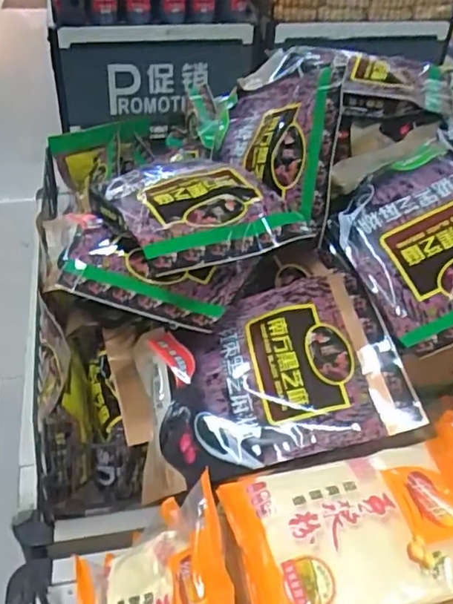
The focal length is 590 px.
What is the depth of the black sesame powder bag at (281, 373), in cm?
69.8
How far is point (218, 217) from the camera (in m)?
0.753
